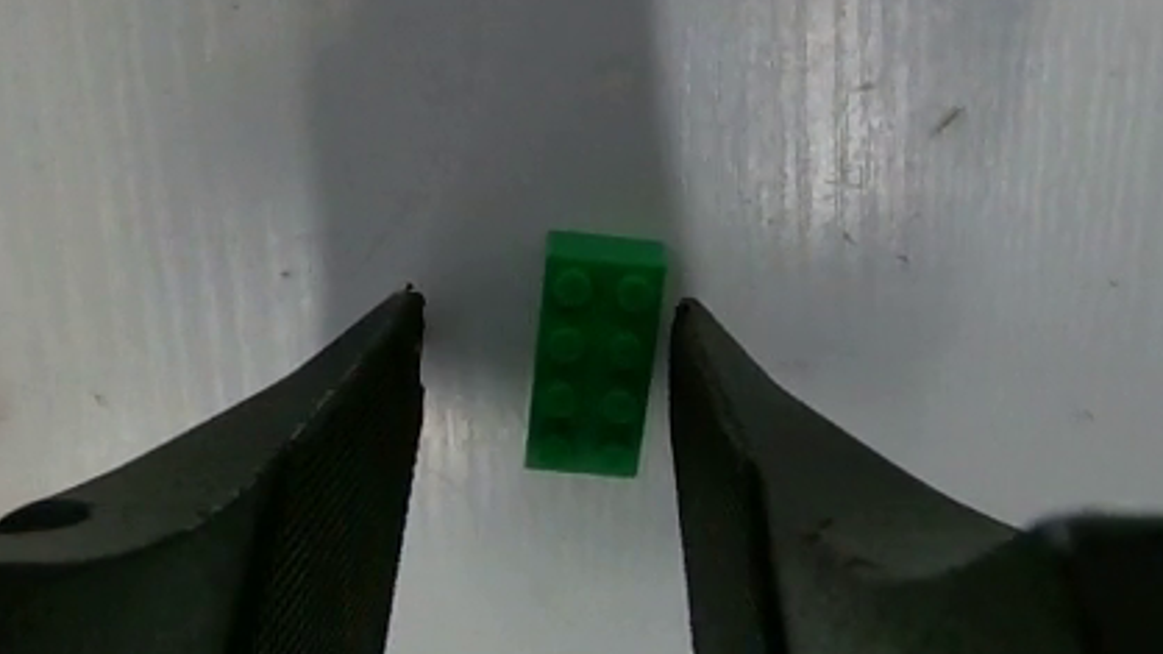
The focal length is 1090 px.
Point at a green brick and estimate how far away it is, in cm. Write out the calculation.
Pixel: (599, 354)
Edges: (584, 475), (609, 237)
Apparent span = sqrt((609 - 584)^2 + (475 - 237)^2) = 239 px
Physical span ≈ 3.3 cm
Distance from the camera = focal length * physical span / apparent span = 1090 * 3.3 / 239 = 15.1 cm
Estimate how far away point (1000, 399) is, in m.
0.16
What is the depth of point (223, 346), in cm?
15.4
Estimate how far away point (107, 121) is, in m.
0.14
